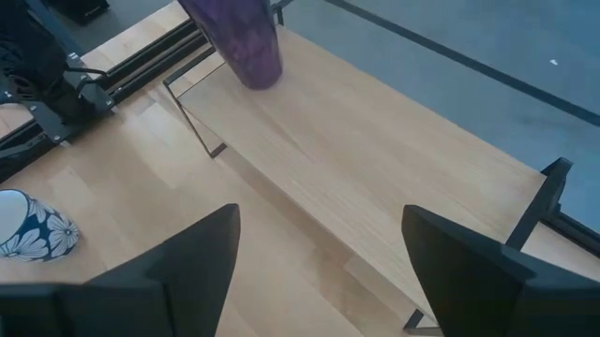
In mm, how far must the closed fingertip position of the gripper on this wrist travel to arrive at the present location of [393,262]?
204

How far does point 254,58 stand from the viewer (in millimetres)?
337

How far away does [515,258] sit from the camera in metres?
0.067

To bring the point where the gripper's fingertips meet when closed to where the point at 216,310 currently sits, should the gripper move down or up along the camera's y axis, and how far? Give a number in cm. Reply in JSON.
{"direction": "down", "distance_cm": 2.0}

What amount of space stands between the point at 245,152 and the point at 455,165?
0.774 feet

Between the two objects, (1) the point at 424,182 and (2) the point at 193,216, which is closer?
(1) the point at 424,182

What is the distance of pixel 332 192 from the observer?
32.4cm

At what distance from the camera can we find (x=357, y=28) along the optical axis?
73.05 inches

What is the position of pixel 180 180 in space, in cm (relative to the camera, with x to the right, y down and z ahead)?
(-20.4, 2.0, 51.4)

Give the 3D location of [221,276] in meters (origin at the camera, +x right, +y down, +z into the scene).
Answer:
(-0.022, 0.030, 0.084)

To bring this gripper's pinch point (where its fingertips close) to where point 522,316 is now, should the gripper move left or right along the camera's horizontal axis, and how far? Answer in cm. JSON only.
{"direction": "right", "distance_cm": 3.2}

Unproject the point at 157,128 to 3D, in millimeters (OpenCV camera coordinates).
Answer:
(-271, -76, 574)

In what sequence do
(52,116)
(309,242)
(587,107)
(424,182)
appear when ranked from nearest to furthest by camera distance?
(424,182)
(309,242)
(52,116)
(587,107)

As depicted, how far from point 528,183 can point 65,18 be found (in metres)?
2.795

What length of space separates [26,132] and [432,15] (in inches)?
81.39

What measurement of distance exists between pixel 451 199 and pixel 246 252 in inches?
11.31

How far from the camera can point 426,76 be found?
163.1 cm

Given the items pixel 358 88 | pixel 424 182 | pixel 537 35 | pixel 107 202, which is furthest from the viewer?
pixel 537 35

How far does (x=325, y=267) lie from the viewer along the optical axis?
0.429 metres

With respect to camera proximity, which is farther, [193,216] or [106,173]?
[106,173]

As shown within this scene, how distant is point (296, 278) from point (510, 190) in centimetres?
28.3

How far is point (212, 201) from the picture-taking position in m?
0.491

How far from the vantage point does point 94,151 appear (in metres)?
0.556

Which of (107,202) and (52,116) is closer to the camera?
(107,202)

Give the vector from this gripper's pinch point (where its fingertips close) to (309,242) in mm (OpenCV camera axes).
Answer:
(4, 92, 338)

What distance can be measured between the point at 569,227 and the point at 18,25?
0.815 metres

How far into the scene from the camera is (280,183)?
0.333m
